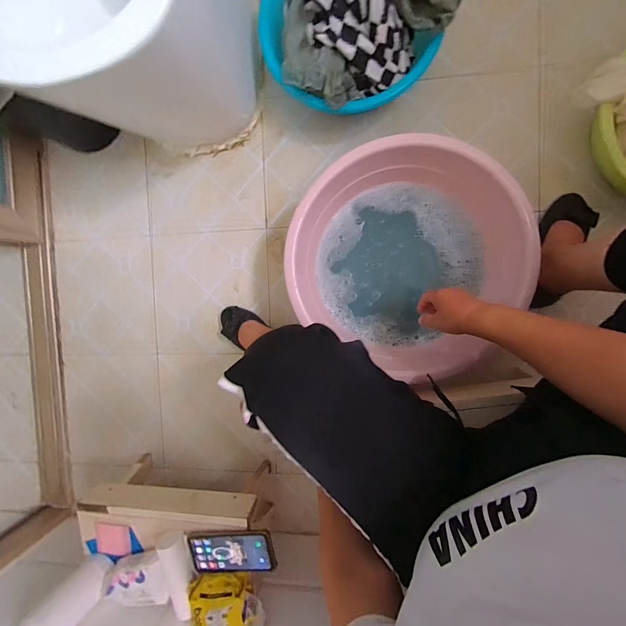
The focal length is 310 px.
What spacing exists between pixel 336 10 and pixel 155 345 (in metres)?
0.789

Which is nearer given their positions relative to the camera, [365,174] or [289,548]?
[365,174]

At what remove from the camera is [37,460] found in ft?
2.694

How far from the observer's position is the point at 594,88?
0.558 m

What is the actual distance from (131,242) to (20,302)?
0.354m

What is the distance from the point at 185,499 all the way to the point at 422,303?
0.583 m

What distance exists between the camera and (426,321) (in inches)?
20.50

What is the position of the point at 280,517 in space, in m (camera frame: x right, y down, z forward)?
(-0.080, 0.495, 0.749)

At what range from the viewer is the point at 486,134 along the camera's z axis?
68.8 centimetres

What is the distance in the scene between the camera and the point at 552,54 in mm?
655

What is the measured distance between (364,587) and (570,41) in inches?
41.45

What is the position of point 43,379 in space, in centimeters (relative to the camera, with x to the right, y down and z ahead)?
(-70.1, 17.3, 80.7)

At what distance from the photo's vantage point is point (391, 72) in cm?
57.5

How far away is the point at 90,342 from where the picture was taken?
0.810m

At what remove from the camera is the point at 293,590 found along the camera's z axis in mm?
619

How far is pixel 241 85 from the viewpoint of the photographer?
2.130 feet

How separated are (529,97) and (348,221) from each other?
0.480 metres

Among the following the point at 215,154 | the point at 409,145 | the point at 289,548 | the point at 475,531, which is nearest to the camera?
the point at 475,531

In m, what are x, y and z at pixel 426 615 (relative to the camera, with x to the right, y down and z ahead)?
(0.084, 0.226, 0.231)

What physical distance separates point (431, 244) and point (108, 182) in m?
0.795

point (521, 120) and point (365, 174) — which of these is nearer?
point (365, 174)

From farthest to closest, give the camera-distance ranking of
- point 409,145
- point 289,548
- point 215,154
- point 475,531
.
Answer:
1. point 215,154
2. point 289,548
3. point 409,145
4. point 475,531

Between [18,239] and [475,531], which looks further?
[18,239]
